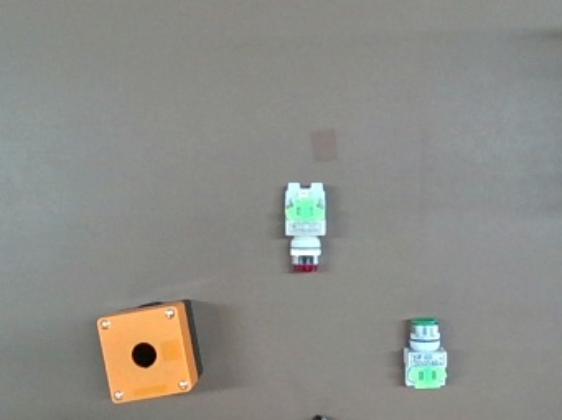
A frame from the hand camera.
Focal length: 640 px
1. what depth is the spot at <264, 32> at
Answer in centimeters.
It's 62.4 cm away.
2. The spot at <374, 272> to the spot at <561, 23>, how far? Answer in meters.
About 0.299 m.
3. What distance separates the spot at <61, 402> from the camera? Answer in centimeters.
About 62.2 cm from the camera.
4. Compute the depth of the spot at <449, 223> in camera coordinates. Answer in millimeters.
Looks like 610 mm.
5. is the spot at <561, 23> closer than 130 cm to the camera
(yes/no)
Yes.
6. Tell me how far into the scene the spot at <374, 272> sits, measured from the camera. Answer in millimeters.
Around 612 mm.
